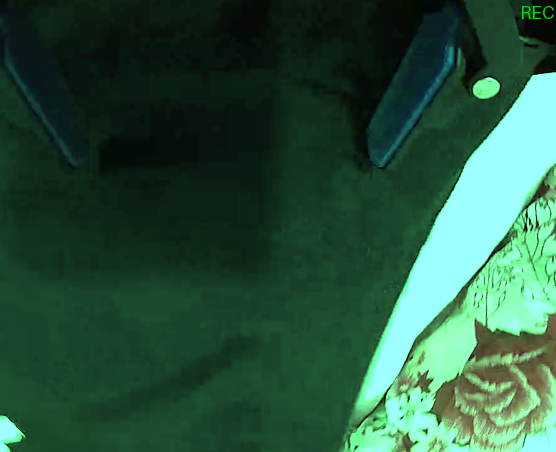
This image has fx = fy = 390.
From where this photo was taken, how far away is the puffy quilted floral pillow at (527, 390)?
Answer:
Seen from the camera, the puffy quilted floral pillow at (527, 390) lies at a depth of 0.132 metres.
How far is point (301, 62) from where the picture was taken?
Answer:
Looking through the camera, point (301, 62) is about 0.114 metres away.
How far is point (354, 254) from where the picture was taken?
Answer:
Seen from the camera, point (354, 254) lies at a depth of 0.139 metres.
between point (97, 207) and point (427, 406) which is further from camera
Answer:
Of point (97, 207) and point (427, 406), the more remote from the camera is point (427, 406).
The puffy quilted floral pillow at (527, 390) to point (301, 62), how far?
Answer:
Between the puffy quilted floral pillow at (527, 390) and point (301, 62), the distance is 0.156 metres.
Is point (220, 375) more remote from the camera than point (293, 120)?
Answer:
yes
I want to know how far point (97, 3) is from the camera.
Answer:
The camera is separated from point (97, 3) by 0.095 metres.
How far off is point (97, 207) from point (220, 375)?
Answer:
The 3D distance between point (220, 375) and point (97, 207) comes to 0.080 metres.
